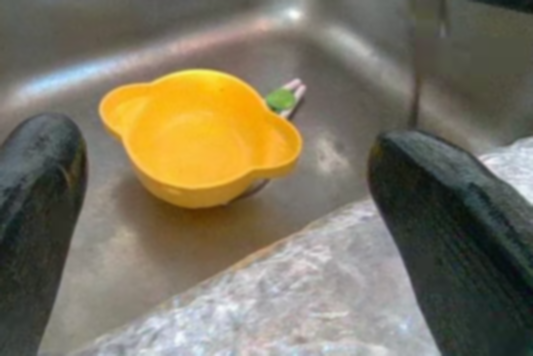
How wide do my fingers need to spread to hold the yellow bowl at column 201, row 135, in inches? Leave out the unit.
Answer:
4.3
